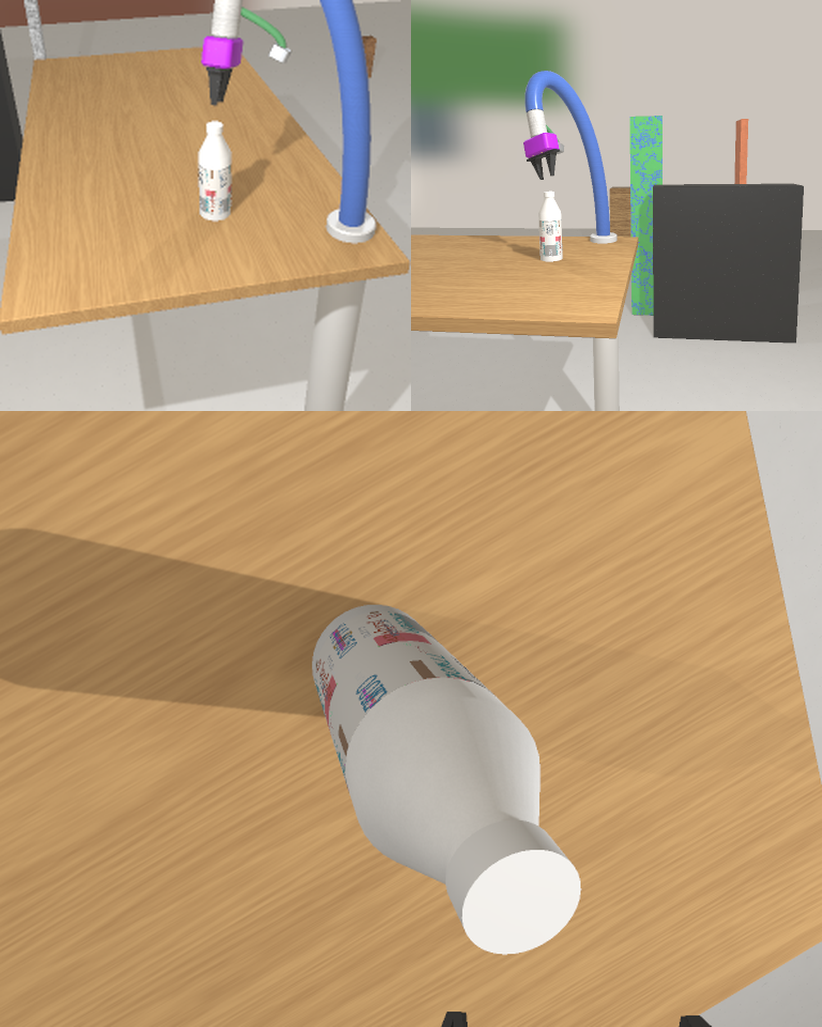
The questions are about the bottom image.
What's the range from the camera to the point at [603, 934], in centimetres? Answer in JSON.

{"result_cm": 43.0}

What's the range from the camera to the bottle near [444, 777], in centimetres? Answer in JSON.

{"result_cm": 16.8}

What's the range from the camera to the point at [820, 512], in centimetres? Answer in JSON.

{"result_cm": 126.1}

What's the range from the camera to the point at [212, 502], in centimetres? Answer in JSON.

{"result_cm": 26.9}

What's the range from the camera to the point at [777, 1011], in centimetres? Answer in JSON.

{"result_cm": 188.7}

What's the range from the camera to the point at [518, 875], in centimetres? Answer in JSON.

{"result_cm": 14.3}

